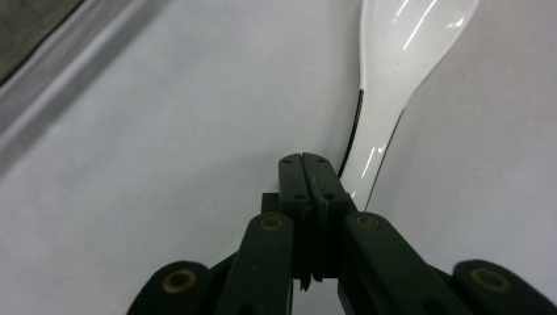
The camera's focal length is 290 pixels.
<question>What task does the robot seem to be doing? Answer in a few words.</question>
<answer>Picking up or placing a utensil</answer>
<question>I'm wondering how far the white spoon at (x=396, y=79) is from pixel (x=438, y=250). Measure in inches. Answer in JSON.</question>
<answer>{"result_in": 2.9}</answer>
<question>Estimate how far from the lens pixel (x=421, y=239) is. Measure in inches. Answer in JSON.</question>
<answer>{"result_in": 4.7}</answer>
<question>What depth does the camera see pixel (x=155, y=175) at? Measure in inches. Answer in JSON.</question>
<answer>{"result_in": 4.4}</answer>
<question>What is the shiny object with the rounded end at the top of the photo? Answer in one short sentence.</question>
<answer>It is a white spoon.</answer>
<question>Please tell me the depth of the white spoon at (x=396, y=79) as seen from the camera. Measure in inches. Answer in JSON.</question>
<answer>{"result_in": 4.7}</answer>
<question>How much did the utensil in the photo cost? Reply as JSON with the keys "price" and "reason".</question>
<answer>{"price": null, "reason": "The price can't be told from the photo."}</answer>
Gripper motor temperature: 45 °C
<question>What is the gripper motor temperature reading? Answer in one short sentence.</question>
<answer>The gripper motor temperature reads 45 °C.</answer>
